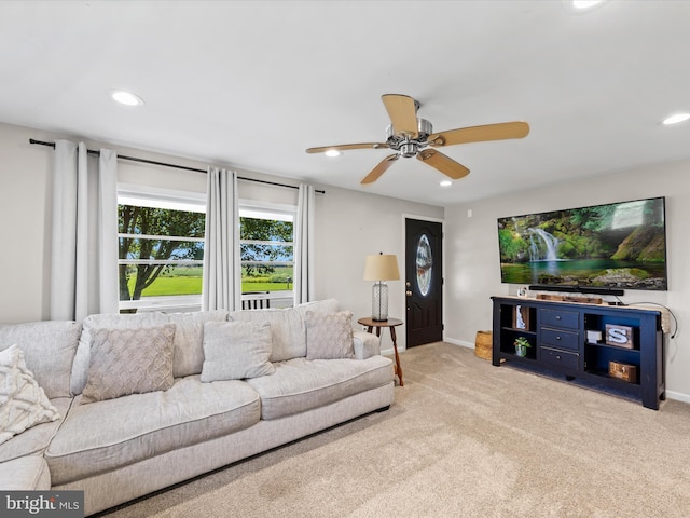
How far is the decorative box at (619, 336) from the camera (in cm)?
331.2
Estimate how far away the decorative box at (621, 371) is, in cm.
326.8
